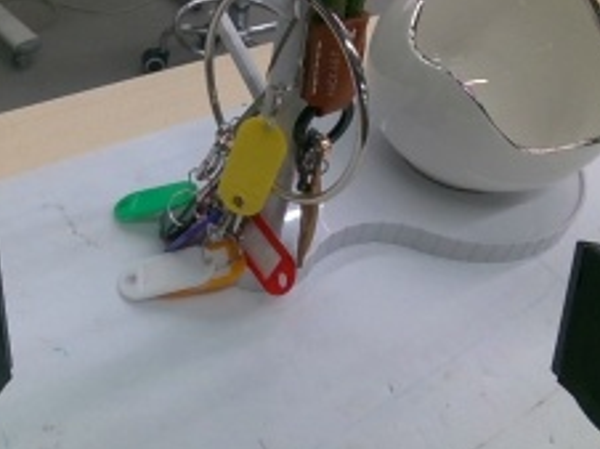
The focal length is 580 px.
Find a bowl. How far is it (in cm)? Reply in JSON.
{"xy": [511, 73], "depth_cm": 34.2}
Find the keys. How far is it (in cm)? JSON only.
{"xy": [232, 224], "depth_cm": 26.3}
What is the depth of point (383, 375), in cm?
26.2
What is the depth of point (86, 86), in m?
1.45
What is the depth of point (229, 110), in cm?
38.4
